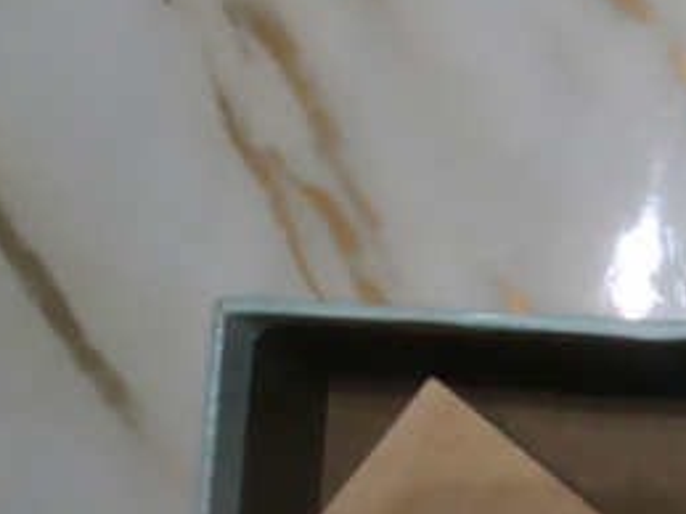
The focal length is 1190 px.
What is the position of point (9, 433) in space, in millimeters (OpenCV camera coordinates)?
(-73, 39, 262)

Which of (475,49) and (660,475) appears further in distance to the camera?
(475,49)

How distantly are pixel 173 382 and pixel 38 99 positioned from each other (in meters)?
0.07

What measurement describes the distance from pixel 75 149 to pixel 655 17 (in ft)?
0.42

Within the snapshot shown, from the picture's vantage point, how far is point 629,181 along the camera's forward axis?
0.25 meters

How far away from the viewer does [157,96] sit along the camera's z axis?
26.8cm

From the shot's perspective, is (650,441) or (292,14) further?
(292,14)

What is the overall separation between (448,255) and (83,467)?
91mm

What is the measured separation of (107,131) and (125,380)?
5.6cm

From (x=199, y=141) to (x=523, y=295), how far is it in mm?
78

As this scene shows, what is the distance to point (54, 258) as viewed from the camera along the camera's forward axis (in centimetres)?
26.6

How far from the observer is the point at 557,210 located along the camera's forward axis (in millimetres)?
249

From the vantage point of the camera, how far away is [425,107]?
257 mm

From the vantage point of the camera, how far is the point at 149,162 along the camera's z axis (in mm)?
266

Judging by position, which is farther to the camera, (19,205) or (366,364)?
(19,205)

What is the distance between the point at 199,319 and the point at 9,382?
4.5 cm

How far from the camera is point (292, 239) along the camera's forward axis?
0.26m

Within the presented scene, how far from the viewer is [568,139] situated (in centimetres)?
25.0

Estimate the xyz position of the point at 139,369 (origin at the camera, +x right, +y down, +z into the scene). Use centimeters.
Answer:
(-4.4, 2.4, 25.9)

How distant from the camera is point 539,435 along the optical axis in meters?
0.24

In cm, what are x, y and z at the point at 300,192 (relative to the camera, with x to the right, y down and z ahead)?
(-0.9, -1.4, 25.9)
